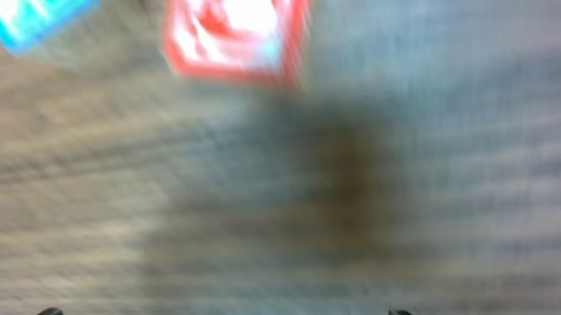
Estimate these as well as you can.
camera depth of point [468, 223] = 0.119 m.
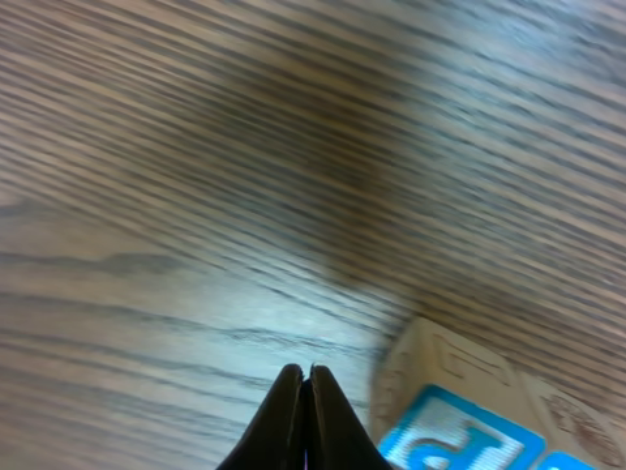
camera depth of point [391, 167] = 0.108 m.
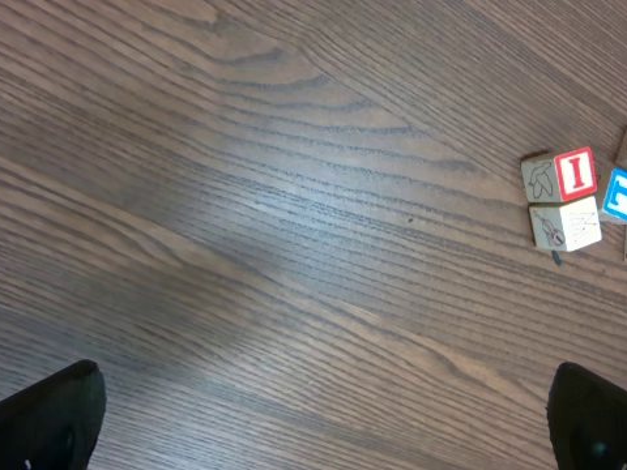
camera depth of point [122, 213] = 0.232 m.
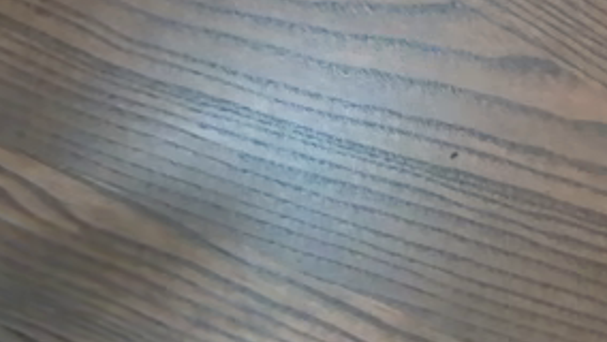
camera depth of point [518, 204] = 0.284 m.
